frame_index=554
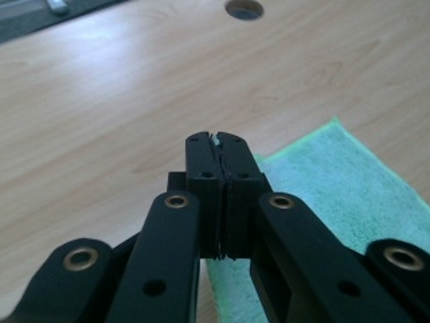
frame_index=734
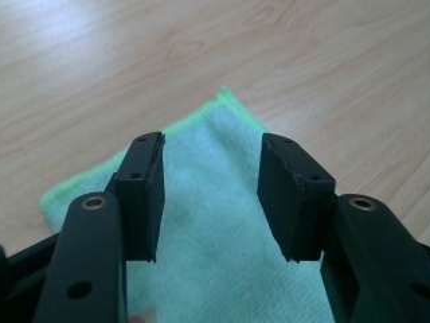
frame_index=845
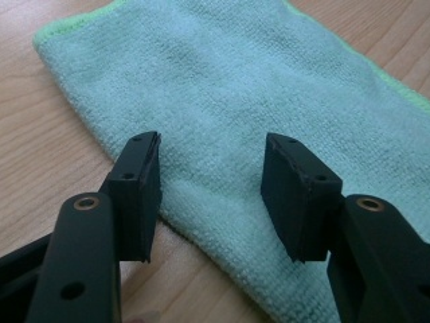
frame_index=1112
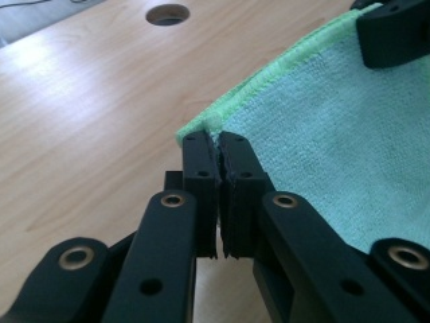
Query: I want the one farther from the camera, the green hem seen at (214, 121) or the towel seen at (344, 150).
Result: The towel
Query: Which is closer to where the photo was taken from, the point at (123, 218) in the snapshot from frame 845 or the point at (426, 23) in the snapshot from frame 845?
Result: The point at (123, 218) in the snapshot from frame 845
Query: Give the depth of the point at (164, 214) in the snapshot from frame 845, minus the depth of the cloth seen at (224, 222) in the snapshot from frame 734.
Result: -0.049 meters
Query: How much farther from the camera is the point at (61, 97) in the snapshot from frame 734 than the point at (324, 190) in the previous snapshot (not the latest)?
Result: 0.093 meters
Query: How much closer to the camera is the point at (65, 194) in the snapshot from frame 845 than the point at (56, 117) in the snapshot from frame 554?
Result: 0.146 meters
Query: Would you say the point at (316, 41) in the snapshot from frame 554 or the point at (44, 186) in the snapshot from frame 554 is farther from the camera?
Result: The point at (316, 41) in the snapshot from frame 554
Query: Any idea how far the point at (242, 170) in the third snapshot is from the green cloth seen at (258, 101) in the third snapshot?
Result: 0.029 meters
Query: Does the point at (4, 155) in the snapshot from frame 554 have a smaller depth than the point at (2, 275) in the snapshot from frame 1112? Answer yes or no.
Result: No
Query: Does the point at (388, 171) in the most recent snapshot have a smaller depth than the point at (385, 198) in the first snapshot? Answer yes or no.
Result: Yes
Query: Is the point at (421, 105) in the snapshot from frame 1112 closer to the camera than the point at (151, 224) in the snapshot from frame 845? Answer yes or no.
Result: No
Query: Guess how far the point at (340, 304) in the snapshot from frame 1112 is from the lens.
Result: 0.048 meters
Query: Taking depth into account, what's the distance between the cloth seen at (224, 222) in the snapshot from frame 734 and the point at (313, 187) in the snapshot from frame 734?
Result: 0.072 meters
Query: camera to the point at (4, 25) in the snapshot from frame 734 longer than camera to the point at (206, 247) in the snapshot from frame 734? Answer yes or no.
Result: Yes
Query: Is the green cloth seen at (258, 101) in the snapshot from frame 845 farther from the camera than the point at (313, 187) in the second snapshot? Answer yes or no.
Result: Yes
